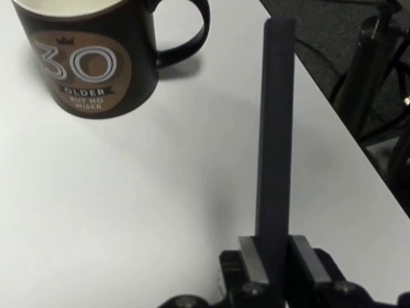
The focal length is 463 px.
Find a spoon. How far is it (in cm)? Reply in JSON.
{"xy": [277, 128], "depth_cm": 16.5}
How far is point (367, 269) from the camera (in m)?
0.275
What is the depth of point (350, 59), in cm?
140.5
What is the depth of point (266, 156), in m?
0.166
